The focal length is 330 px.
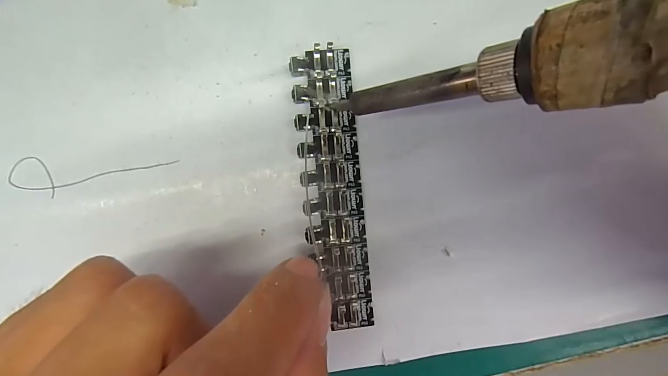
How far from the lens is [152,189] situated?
0.134 m

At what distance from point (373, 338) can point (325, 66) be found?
0.363ft

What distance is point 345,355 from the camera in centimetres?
13.2

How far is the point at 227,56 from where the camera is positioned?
133mm

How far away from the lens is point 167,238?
5.33 inches

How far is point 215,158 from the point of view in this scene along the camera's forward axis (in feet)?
0.439

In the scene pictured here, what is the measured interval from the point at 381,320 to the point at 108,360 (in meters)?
0.094

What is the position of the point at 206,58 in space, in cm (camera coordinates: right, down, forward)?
(-5.2, -5.3, 13.3)

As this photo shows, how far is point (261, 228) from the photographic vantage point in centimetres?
13.5

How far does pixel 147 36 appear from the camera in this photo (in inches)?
5.20

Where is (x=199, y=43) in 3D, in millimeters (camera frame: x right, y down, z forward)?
(-54, -58, 133)

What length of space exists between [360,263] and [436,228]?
0.112ft

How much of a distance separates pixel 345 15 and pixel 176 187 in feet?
0.321

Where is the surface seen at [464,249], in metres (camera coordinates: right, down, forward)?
(0.053, 0.025, 0.133)

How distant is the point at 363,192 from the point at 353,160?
14mm

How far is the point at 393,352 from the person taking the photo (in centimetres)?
13.3

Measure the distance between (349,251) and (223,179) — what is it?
0.059 metres

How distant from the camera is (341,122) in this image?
0.131 m
